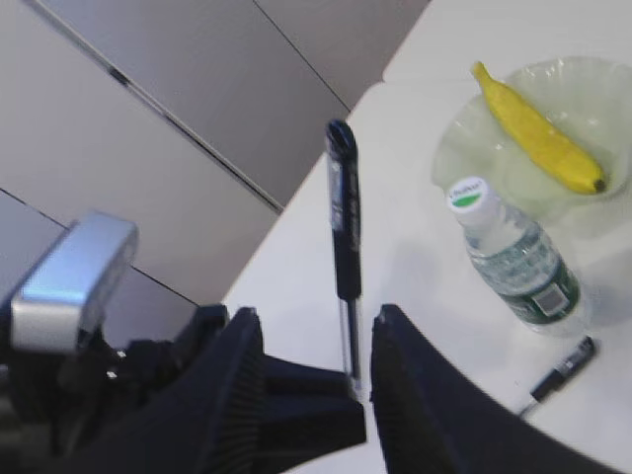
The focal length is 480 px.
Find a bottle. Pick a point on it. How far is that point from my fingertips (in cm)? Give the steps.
Where the fingertips would meet: pixel (313, 320), depth: about 12.1 cm
Bottle: pixel (514, 256), depth: about 36.6 cm
Forward = object depth - fingertip depth = 36.6 - 12.1 = 24.5 cm
Right of the fingertips: about 14.9 cm
Down from the fingertips: about 0.3 cm
Straight-line distance = sqrt(forward^2 + right^2 + down^2) = sqrt(24.5^2 + 14.9^2 + 0.3^2) = 28.7 cm
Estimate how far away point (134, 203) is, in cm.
127.4
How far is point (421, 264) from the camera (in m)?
0.585
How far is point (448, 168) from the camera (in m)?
0.580
